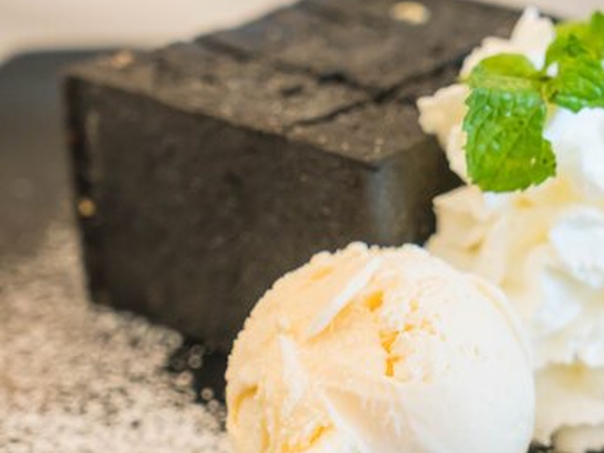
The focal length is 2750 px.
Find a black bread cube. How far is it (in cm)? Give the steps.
Location: (263, 148)
Opposite edges: (83, 247), (513, 11)
Span in pixels = √((513 - 83)² + (247 - 11)²) = 491 px
True span ≈ 9.8 cm
Depth = focal length · true span / span in pixels = 2750 · 9.8 / 491 = 54.9 cm
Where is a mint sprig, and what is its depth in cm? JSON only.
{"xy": [564, 87], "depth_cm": 50.8}
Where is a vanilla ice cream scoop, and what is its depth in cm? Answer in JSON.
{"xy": [383, 404], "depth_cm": 46.7}
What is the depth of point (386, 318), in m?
0.479
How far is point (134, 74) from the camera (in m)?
0.557
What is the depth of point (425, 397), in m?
0.469
